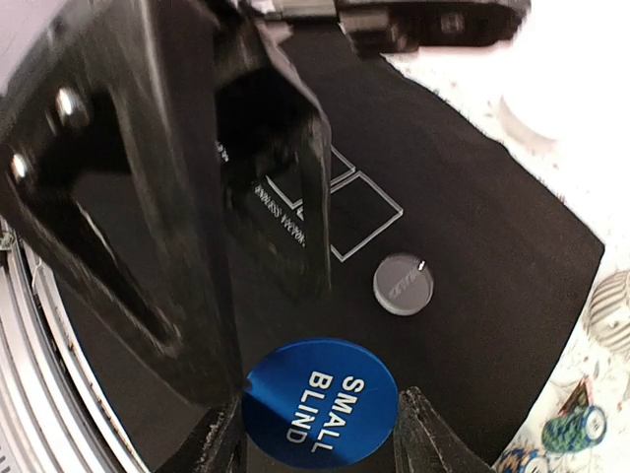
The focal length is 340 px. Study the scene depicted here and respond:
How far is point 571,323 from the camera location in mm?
313

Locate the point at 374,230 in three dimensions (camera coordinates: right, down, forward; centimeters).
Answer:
(6.0, -0.4, 34.8)

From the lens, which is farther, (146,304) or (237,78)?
(237,78)

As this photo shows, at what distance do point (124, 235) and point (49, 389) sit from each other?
0.574ft

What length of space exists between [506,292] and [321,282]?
28.5 centimetres

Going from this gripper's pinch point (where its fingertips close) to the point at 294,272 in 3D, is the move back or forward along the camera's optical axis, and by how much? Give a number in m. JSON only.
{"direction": "forward", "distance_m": 0.044}

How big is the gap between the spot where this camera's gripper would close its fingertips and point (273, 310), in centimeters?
20.2

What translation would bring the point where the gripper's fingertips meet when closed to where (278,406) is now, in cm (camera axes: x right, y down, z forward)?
(-1.3, -0.1, -0.3)

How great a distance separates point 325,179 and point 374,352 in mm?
200

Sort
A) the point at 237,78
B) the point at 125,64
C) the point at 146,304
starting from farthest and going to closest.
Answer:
the point at 237,78 > the point at 146,304 > the point at 125,64

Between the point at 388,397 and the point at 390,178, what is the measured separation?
1.069 ft

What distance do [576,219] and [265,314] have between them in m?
0.464

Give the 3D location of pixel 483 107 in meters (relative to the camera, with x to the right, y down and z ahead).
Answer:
(0.295, -0.223, 0.515)

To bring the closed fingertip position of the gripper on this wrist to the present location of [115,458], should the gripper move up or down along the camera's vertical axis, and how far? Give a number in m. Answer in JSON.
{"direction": "down", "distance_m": 0.136}

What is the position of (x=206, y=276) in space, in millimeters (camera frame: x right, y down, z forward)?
(-18, 7, 53)

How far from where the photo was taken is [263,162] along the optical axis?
0.137 metres

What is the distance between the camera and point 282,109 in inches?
4.64

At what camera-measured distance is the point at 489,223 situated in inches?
14.70

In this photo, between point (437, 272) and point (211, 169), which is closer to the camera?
point (211, 169)

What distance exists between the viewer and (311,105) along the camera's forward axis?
0.122 metres

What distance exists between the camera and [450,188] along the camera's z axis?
39.4 centimetres

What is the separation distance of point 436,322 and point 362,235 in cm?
11.6

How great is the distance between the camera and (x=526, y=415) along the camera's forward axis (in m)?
0.255

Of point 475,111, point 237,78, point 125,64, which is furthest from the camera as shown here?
point 475,111

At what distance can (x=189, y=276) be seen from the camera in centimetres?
5.4

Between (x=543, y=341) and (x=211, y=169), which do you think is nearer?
(x=211, y=169)

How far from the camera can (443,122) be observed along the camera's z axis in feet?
1.531
